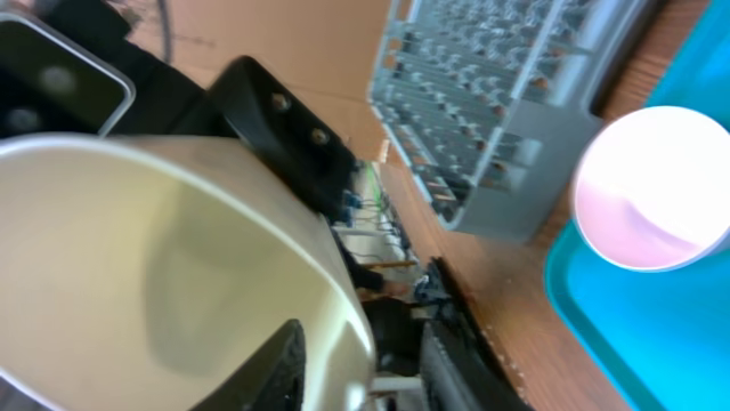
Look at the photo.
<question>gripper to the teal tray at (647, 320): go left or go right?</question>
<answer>right</answer>
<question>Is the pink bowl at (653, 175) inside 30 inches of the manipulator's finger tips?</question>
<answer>yep</answer>
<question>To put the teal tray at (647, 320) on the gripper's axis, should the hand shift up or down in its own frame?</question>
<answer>down</answer>
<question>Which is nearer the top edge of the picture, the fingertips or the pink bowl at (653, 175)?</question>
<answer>the pink bowl at (653, 175)</answer>
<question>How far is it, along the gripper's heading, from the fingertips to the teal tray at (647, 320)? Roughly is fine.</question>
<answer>approx. 6 inches</answer>
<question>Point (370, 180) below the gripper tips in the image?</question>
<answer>nope</answer>
